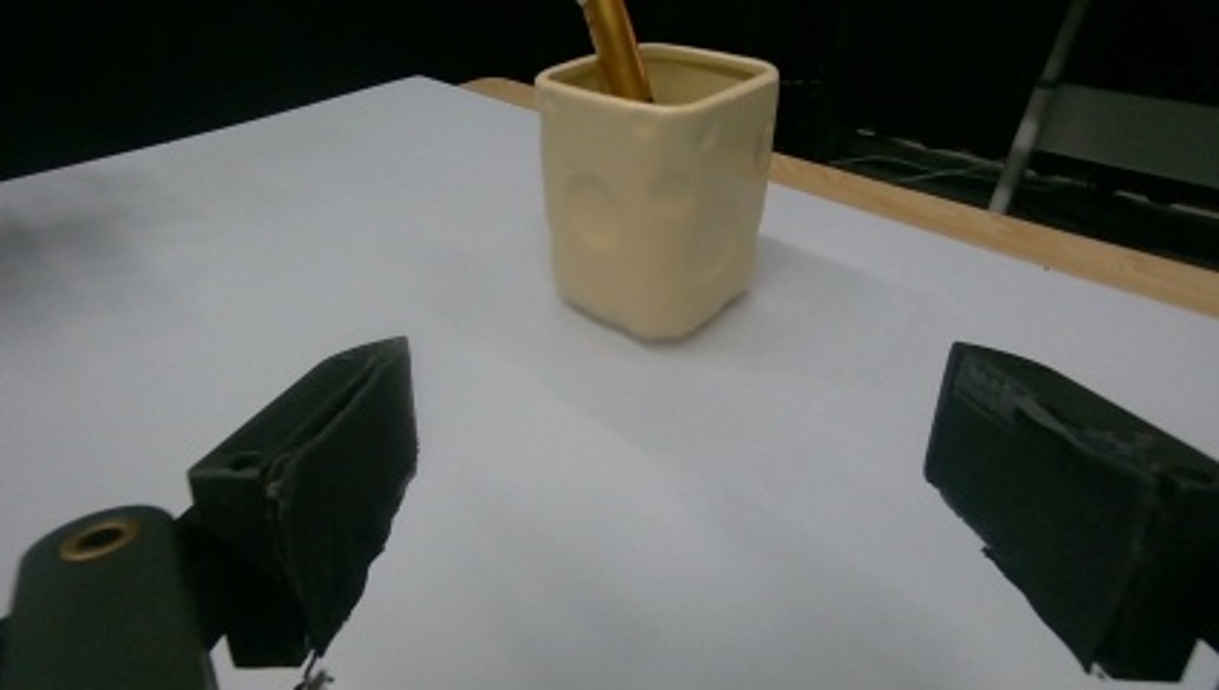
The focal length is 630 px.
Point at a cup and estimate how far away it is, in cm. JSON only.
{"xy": [659, 185], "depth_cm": 23.6}
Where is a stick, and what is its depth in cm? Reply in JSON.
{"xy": [616, 47], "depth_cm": 26.6}
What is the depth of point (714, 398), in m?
0.265
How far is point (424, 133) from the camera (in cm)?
52.4
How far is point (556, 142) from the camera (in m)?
0.258
